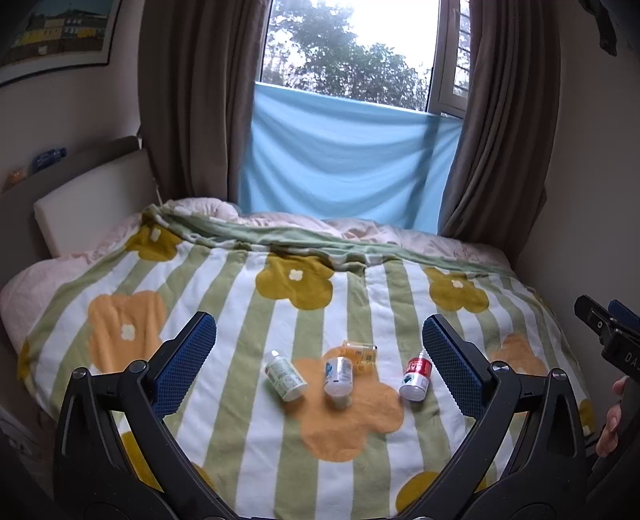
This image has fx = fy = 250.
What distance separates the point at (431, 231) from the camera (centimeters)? 135.3 cm
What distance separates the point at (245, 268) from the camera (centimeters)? 77.3 cm
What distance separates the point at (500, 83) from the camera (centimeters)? 70.2 cm
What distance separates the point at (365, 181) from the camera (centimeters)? 121.5 cm
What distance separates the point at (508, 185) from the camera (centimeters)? 97.4 cm
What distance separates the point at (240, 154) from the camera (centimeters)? 104.8 cm
